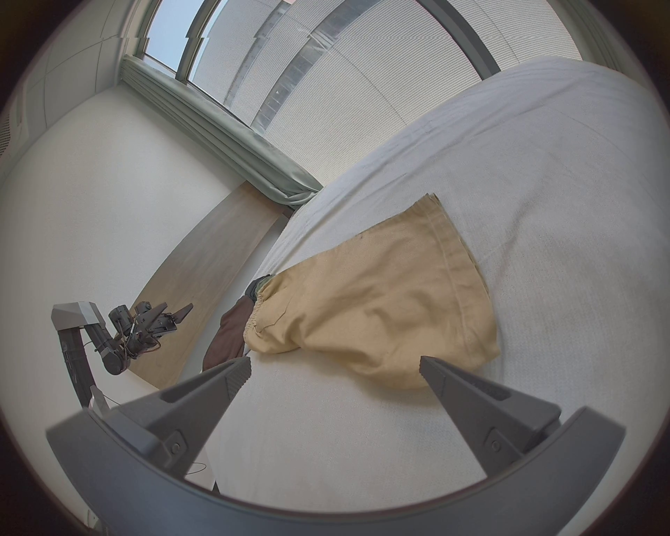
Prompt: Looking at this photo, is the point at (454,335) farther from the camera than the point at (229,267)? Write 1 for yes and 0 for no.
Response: 0

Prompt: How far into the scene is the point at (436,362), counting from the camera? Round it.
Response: 3 inches

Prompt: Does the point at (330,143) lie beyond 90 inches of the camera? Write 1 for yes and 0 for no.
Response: 0

